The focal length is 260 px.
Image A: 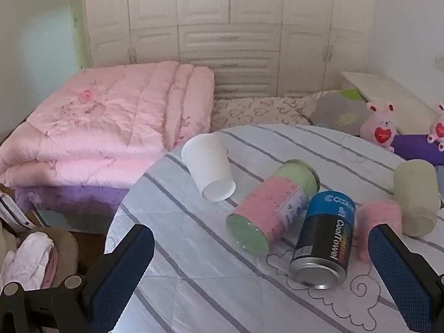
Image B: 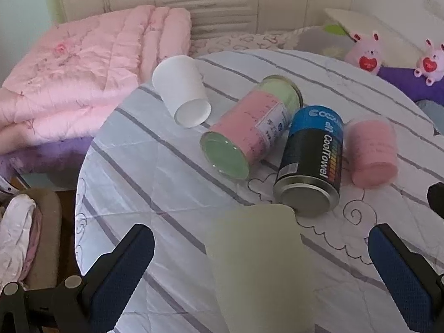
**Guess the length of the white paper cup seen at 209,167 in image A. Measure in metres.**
0.105 m, roughly.

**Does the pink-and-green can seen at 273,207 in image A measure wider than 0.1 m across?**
nope

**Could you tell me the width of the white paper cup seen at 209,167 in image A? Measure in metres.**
0.060 m

